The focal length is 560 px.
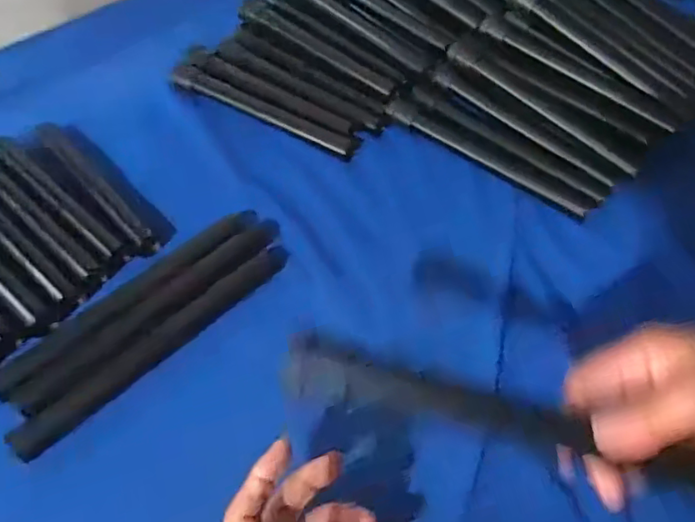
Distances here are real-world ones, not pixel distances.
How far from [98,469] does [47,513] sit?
0.121 ft

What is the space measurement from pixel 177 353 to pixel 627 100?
513mm

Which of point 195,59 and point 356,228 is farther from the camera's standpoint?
point 195,59

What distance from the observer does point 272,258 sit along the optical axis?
54.8cm

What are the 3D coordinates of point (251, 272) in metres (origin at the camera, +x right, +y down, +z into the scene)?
(-0.084, 0.006, 0.543)

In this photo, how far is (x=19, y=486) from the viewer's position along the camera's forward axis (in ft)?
1.495

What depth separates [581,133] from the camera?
57.0cm

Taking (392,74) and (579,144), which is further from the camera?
(392,74)

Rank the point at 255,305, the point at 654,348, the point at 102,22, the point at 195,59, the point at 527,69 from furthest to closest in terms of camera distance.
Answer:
the point at 102,22
the point at 195,59
the point at 527,69
the point at 255,305
the point at 654,348

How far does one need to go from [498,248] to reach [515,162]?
112 millimetres

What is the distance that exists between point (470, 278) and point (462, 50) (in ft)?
0.925

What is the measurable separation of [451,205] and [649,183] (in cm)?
21.2

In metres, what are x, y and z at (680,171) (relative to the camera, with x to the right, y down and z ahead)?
(0.355, -0.094, 0.548)

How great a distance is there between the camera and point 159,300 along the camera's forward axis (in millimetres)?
521

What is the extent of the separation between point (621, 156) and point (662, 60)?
0.153 meters

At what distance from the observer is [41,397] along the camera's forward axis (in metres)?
0.473

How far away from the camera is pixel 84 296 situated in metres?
0.538

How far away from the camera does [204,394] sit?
506 mm

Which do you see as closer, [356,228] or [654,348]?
[654,348]

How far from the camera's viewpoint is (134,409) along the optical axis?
49.1 cm

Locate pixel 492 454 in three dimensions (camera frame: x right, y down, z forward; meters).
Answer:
(0.109, 0.137, 0.421)

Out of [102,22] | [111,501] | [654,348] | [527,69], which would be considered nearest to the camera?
[654,348]

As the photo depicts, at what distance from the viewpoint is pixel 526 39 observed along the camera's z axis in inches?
24.27
